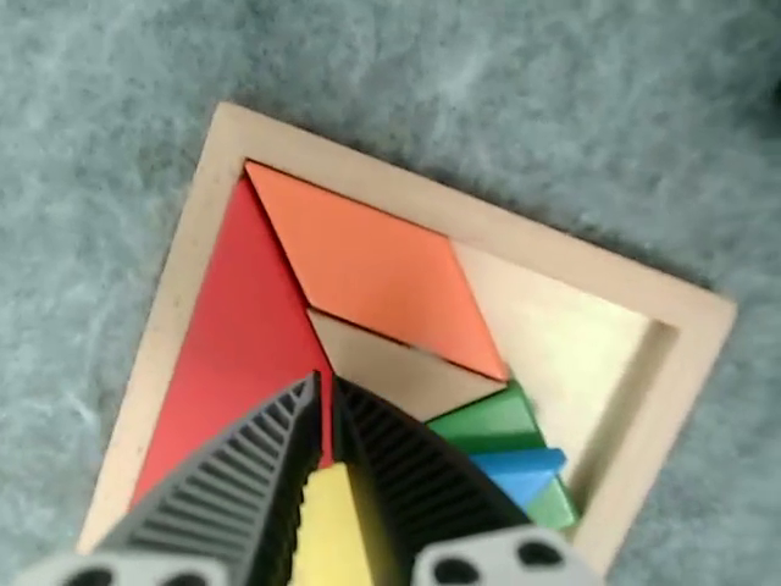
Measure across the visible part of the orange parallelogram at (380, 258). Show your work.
Actual size ~ 2.5 cm
Endpoints: (355, 324), (397, 217)
Size in the image = sqrt((397 - 355)**2 + (324 - 217)**2) = 115 px
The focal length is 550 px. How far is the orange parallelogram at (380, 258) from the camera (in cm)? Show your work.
Distance from the camera = focal length * actual size / size in the image = 550 * 2.5 / 115 = 12.0 cm
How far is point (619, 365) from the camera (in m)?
0.125
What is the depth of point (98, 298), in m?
0.134
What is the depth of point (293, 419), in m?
0.103
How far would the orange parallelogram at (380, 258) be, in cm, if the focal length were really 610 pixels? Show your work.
Distance from the camera = focal length * actual size / size in the image = 610 * 2.5 / 115 = 13.3 cm
